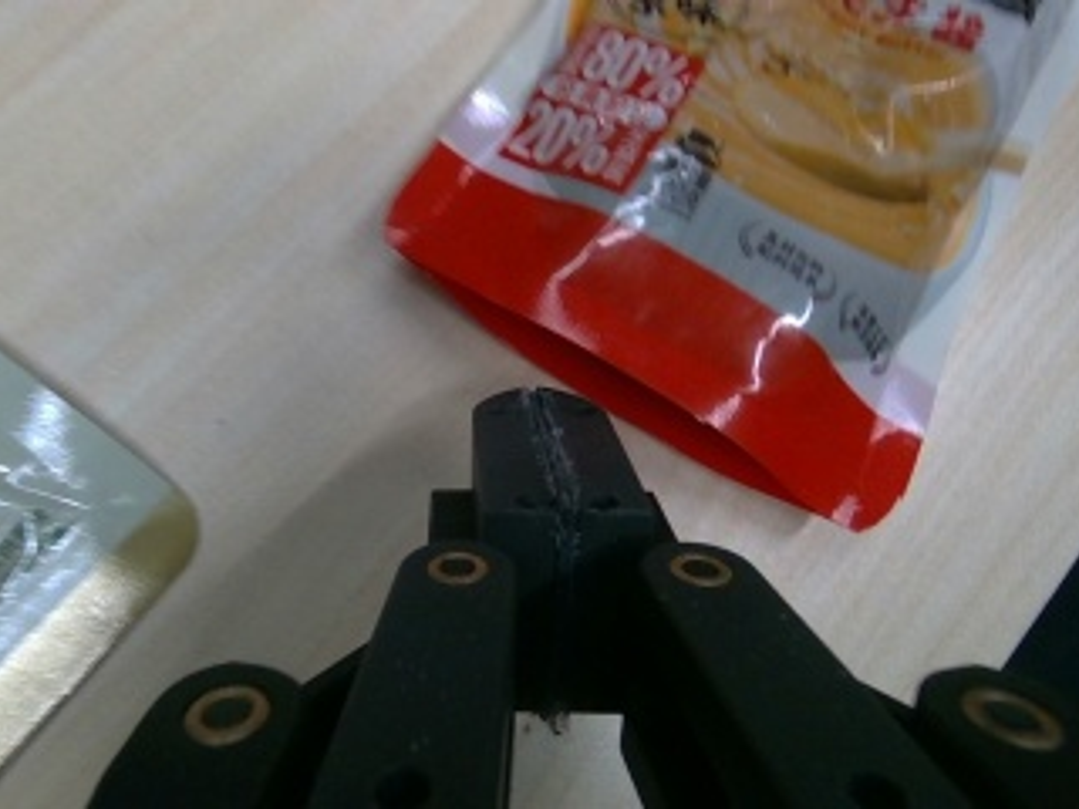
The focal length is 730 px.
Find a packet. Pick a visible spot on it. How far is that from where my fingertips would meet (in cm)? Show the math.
Where the fingertips would meet: pixel (531, 453), depth ~ 11.4 cm
Packet: pixel (709, 193), depth ~ 12.5 cm
Ahead = object depth - fingertip depth = 12.5 - 11.4 = 1.1 cm
Right of the fingertips ~ 3.1 cm
Down from the fingertips ~ -4.4 cm
Distance = sqrt(ahead**2 + right**2 + down**2) = sqrt(1.1**2 + 3.1**2 + (-4.4)**2) = 5.5 cm
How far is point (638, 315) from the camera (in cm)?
12.1
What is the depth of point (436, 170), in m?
0.128
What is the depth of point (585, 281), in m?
0.121
